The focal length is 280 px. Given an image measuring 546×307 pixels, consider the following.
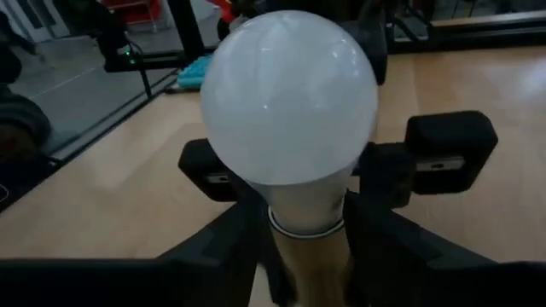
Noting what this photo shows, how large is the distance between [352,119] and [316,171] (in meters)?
0.017

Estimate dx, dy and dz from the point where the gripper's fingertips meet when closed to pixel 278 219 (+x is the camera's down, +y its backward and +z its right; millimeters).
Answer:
(8, -4, -9)

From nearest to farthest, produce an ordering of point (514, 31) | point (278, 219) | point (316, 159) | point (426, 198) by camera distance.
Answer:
point (316, 159) < point (278, 219) < point (426, 198) < point (514, 31)

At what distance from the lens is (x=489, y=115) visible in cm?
28.6

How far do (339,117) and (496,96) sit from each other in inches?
13.25

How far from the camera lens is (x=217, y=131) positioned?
0.271ft

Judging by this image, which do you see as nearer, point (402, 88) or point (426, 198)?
point (426, 198)

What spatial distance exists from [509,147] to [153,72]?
65.1 cm

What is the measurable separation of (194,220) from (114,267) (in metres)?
0.213

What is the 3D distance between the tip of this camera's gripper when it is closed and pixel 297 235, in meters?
0.017

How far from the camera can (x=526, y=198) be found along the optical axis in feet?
0.657

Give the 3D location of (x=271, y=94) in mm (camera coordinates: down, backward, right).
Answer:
(-16, -75, -1)

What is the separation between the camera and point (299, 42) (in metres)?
0.077

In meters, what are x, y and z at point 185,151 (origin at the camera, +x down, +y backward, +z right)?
(-0.003, -0.192, -0.061)

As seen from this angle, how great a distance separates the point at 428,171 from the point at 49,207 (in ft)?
1.156

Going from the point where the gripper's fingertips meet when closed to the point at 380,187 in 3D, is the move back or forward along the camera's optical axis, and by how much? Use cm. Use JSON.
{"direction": "forward", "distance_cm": 4.0}

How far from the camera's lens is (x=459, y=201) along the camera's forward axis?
0.207 metres

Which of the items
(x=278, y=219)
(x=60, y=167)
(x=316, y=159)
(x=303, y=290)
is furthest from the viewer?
(x=60, y=167)

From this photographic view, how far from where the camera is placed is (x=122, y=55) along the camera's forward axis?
0.668 m

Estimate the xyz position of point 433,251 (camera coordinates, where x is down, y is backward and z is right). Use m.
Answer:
(0.022, -0.062, 0.036)

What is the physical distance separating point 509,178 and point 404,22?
33.1 centimetres

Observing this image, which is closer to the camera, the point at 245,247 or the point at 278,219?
the point at 245,247

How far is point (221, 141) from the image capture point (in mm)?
83

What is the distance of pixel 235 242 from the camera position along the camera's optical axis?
0.223 ft

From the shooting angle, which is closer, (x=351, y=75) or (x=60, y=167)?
(x=351, y=75)

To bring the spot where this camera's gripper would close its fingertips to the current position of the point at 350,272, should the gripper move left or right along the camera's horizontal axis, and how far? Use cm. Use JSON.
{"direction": "right", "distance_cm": 2.7}

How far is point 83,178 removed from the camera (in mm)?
322
